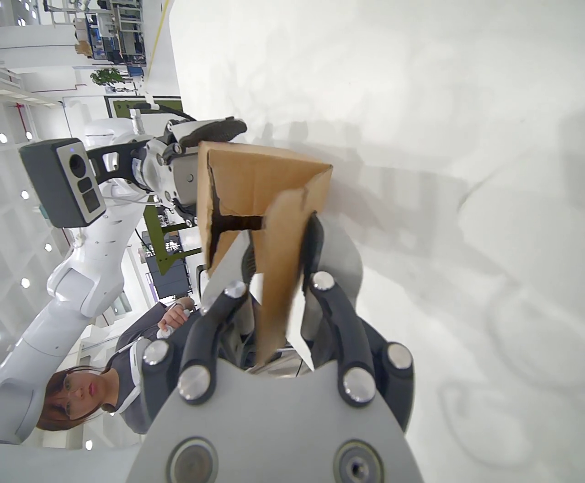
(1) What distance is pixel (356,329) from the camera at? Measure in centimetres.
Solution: I'd estimate 7.1 centimetres.
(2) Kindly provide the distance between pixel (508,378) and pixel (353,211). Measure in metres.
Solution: Around 0.138 metres.
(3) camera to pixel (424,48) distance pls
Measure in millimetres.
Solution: About 104 millimetres from the camera.
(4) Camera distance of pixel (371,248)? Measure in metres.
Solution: Maybe 0.169 metres.
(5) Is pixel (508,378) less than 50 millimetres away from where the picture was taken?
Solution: no
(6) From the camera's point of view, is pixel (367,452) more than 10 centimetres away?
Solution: no
